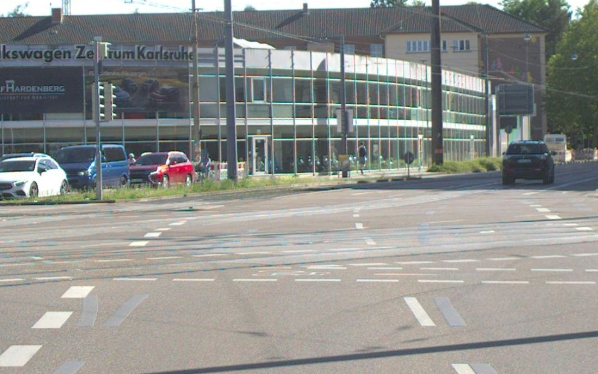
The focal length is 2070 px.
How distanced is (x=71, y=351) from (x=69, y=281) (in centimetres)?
692

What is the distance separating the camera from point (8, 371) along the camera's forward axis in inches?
583

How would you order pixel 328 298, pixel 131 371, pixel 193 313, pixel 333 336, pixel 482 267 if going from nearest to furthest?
pixel 131 371 → pixel 333 336 → pixel 193 313 → pixel 328 298 → pixel 482 267

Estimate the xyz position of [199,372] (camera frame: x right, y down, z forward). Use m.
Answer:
(-0.72, 1.32, 14.82)

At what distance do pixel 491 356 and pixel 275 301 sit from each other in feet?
16.3

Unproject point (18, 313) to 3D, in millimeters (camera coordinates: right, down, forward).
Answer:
(-2627, 1173, 19343)

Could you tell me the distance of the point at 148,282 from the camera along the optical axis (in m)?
23.0

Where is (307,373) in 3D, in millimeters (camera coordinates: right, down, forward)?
(62, 1323, 14766)

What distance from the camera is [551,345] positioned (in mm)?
16844

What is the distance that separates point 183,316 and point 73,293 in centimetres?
282

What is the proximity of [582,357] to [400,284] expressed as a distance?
7.07m

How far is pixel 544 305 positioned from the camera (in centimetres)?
2045

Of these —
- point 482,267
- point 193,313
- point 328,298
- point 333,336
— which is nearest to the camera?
point 333,336

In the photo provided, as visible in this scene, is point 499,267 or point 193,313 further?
point 499,267

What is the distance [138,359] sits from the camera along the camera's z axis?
15744mm

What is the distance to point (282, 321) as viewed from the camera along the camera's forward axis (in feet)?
61.9

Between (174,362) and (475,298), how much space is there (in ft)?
20.7

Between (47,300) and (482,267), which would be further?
(482,267)

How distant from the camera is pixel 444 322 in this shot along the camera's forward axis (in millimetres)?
18634

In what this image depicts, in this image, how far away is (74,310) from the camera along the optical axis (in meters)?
19.5

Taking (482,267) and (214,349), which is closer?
(214,349)

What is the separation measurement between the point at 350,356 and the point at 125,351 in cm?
180

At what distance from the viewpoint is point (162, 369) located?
15.0 m
